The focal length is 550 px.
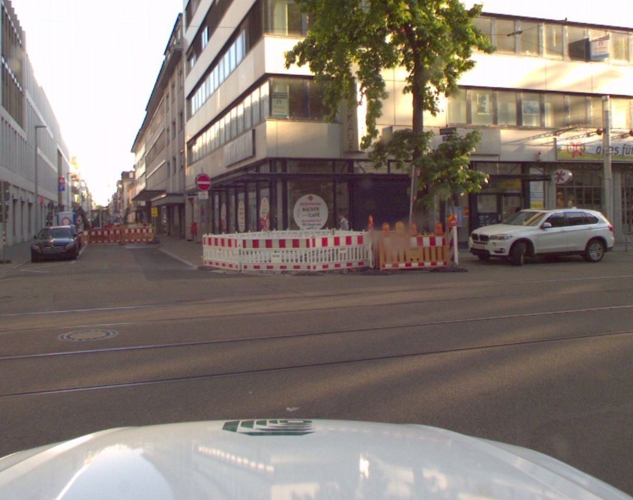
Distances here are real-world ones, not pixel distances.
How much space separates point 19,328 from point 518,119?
2177 centimetres

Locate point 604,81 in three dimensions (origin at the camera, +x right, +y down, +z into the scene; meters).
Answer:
(12.57, -7.43, 25.27)

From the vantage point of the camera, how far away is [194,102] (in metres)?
34.5

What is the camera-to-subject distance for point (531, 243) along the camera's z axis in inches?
709

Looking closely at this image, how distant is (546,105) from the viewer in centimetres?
2477

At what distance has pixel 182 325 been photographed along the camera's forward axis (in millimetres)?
7838

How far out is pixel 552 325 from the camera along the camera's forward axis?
7.82 metres

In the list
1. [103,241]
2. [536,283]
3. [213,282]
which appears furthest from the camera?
[103,241]

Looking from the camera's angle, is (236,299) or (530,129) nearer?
(236,299)

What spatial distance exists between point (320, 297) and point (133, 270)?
856cm

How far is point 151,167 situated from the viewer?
65.5 m

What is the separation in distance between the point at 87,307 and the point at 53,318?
1027mm

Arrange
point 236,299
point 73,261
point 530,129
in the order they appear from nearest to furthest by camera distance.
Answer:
point 236,299 < point 73,261 < point 530,129

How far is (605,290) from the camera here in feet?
36.5

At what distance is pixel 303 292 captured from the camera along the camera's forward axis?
11.4 metres

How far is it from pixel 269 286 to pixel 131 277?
480 cm

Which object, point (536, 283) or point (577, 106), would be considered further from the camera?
point (577, 106)

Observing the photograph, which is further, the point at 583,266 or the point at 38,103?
the point at 38,103

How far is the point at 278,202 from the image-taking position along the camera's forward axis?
20.5 metres

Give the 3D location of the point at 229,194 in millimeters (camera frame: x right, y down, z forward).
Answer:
(-4579, -2785, 27453)

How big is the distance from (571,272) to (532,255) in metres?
3.64

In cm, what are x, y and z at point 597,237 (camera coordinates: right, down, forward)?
(912, -45, 1919)

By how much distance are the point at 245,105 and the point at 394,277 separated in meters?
12.2
